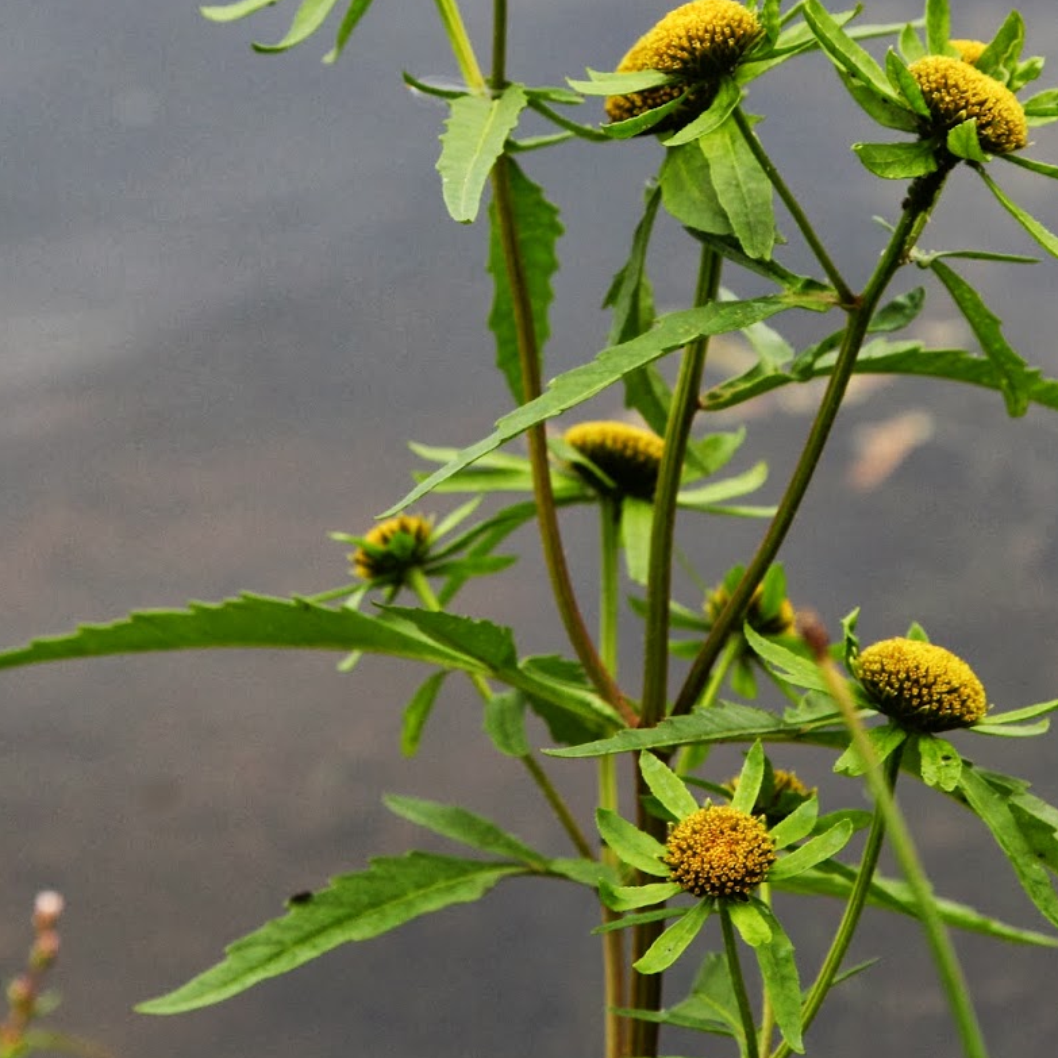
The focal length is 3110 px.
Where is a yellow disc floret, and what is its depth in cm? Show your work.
Location: (687, 57)
Opposite edges: (608, 120), (747, 7)
Apparent size = sqrt((747 - 608)^2 + (120 - 7)^2) = 179 px
Physical size: about 1.9 cm
Distance from the camera = focal length * physical size / apparent size = 3110 * 1.9 / 179 = 33.0 cm
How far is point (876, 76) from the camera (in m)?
0.319
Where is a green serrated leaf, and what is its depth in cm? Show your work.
Location: (612, 373)
Opposite edges: (384, 511), (824, 299)
Apparent size = sqrt((824 - 384)^2 + (511 - 299)^2) = 488 px
Physical size: about 5.0 cm
Distance from the camera = focal length * physical size / apparent size = 3110 * 5.0 / 488 = 31.9 cm
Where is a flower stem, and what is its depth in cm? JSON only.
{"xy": [515, 297], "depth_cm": 36.2}
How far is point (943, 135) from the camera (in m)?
0.321
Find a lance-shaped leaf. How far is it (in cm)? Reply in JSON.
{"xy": [233, 635], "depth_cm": 33.3}
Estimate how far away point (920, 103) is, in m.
0.317
